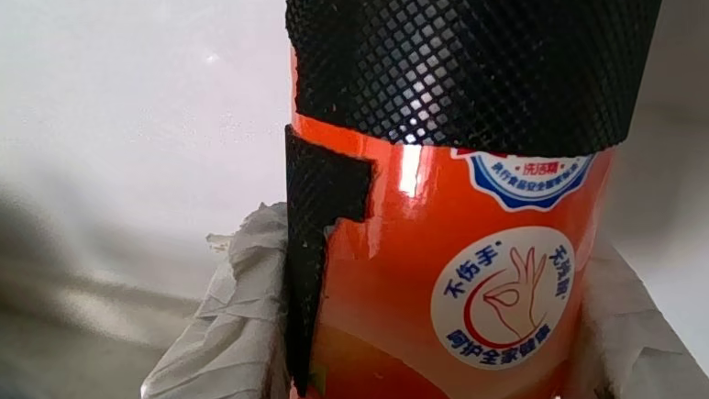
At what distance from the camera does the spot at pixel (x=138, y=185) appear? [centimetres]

Depth: 28.8 centimetres.

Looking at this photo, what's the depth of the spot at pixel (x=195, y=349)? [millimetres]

It's roughly 95 millimetres from the lens.

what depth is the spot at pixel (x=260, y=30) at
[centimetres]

It's roughly 20.2 centimetres from the lens.

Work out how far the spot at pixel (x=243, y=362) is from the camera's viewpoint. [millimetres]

I'd estimate 92 millimetres.

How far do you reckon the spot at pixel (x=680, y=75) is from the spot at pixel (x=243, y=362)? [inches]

Just about 5.5 inches.

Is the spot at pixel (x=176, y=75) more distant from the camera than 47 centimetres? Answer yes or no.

No.

